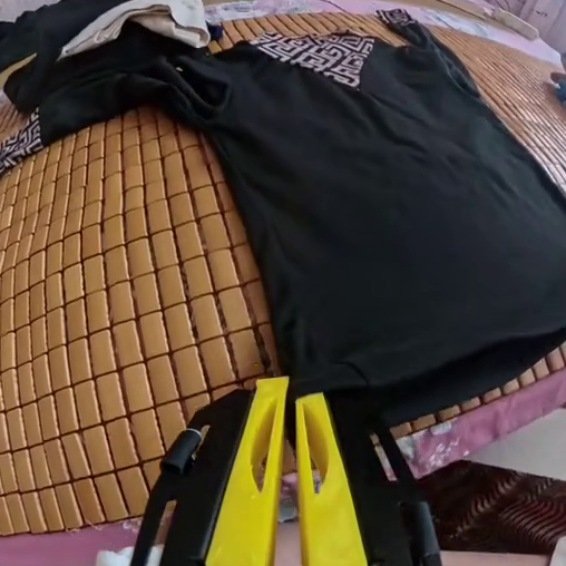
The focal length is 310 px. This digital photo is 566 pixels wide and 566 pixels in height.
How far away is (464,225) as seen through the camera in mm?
317

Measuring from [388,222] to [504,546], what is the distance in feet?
1.576

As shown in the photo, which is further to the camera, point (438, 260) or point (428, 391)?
point (438, 260)

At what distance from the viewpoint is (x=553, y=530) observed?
0.230 metres

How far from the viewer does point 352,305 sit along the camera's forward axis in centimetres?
27.1

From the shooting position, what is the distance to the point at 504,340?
251 millimetres

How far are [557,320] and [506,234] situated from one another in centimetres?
11.3

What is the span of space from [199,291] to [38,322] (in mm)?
181

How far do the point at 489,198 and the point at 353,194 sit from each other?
0.178m

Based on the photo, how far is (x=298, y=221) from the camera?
0.311 m

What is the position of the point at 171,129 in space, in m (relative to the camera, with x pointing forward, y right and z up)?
(0.393, -0.145, 0.210)

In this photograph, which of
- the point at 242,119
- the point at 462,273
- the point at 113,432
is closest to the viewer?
the point at 113,432

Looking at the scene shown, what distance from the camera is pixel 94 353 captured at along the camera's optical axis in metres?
0.256

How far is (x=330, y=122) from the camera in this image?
38.3 cm

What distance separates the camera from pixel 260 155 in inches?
13.85

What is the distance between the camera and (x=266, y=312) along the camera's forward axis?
0.270 metres

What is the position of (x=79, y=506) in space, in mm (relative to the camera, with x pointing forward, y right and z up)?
(195, -188, -180)

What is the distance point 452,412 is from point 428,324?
0.082 metres

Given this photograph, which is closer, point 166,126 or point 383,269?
point 383,269

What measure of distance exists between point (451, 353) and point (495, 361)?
0.051 m

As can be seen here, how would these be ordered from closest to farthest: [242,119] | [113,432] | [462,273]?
1. [113,432]
2. [462,273]
3. [242,119]

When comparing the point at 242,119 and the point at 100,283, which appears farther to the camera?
the point at 242,119

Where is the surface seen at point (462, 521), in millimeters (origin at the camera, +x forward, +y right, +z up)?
(393, 334, -409)
